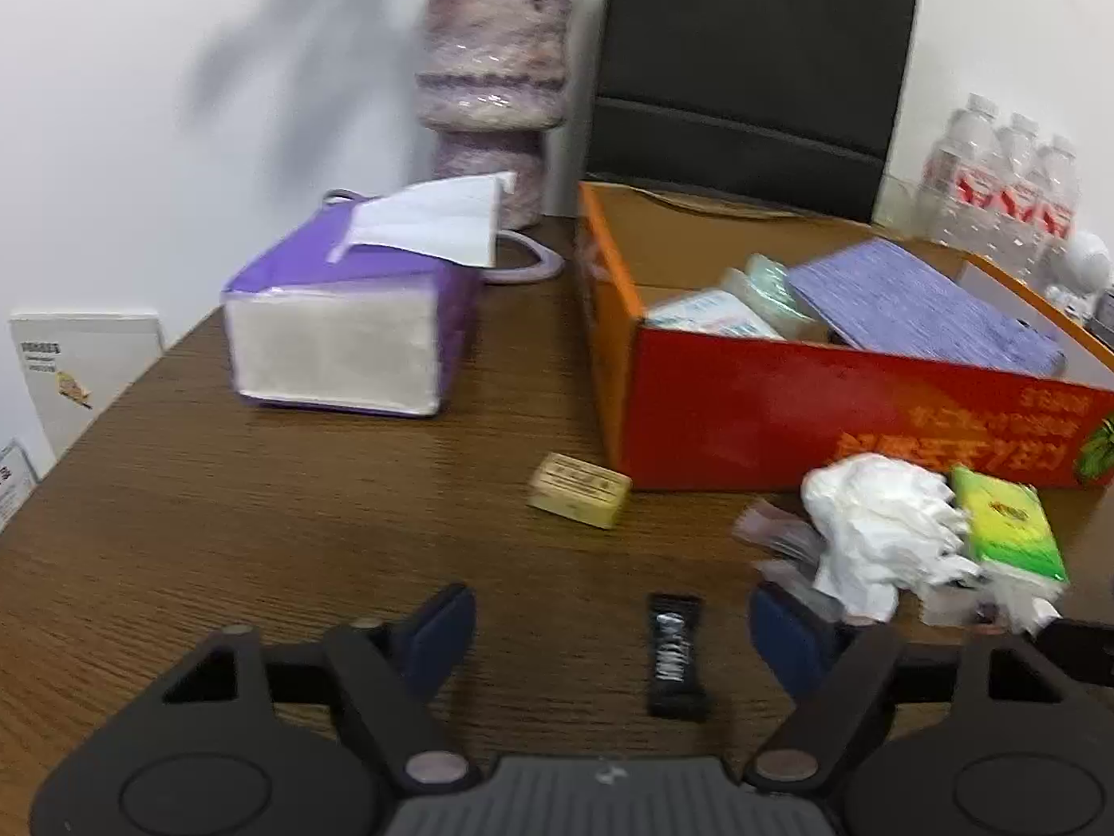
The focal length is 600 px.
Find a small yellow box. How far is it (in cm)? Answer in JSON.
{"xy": [579, 489], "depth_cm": 21.5}
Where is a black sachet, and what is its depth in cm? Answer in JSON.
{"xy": [677, 657], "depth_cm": 16.8}
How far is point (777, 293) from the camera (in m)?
0.315
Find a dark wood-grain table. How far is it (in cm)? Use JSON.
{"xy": [219, 517], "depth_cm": 19.2}
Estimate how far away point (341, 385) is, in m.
0.243
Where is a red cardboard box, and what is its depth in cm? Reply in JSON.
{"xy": [817, 421], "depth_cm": 22.2}
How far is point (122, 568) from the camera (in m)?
0.161
